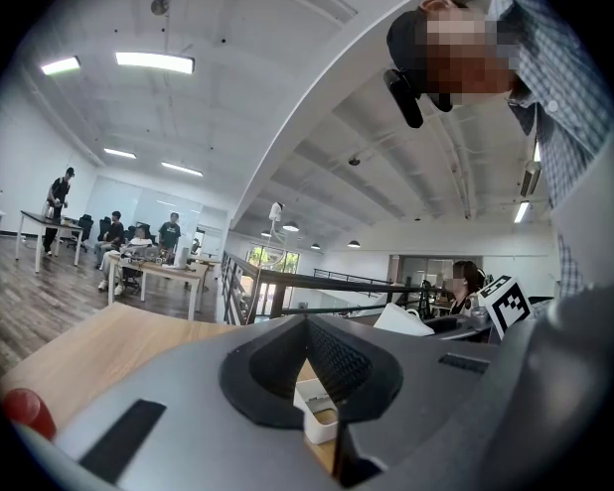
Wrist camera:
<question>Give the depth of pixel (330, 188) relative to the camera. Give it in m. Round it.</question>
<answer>Around 4.39 metres</answer>
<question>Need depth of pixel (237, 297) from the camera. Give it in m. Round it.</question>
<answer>Around 1.44 metres</answer>
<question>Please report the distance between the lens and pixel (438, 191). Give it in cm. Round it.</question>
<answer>Around 316 centimetres</answer>
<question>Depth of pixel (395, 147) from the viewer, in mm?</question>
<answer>Around 2309 millimetres</answer>
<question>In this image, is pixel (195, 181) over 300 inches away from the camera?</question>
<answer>No</answer>
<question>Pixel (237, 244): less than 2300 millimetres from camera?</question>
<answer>No</answer>
